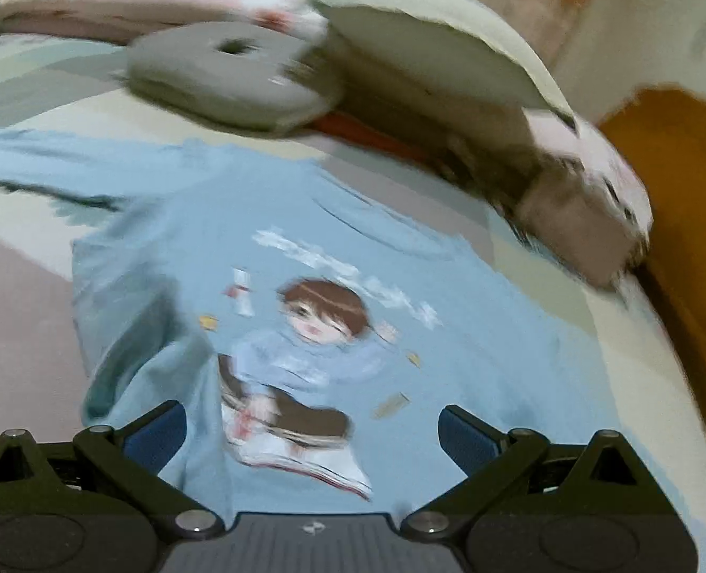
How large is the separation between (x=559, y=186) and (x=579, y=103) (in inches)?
79.28

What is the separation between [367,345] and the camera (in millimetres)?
262

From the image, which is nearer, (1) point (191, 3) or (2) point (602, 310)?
(2) point (602, 310)

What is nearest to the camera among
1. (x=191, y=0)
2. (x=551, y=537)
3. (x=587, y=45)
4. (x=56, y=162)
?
(x=551, y=537)

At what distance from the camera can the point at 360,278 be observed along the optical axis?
1.039ft

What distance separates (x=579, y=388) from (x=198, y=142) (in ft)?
1.562

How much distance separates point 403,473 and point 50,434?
0.185 meters

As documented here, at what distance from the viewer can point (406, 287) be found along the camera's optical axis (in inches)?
13.19

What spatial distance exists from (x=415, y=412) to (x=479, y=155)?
58.8 cm

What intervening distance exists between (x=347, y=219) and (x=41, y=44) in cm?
95.5

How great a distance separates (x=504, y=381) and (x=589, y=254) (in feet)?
1.338

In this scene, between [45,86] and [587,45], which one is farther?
[587,45]

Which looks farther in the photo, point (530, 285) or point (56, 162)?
point (530, 285)

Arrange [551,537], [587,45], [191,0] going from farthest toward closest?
[587,45], [191,0], [551,537]

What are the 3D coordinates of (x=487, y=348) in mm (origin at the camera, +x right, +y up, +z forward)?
(113, -50, 313)

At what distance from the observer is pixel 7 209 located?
22.4 centimetres

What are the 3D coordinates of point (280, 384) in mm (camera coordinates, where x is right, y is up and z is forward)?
(-40, -55, 213)

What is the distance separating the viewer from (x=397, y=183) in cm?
51.7

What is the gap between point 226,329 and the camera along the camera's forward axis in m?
0.227

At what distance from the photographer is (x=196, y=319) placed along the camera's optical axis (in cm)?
22.1

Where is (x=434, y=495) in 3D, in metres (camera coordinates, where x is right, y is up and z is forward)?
(0.048, -0.115, 0.194)

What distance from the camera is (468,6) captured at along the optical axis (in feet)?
1.556

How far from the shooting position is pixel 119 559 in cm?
3.8
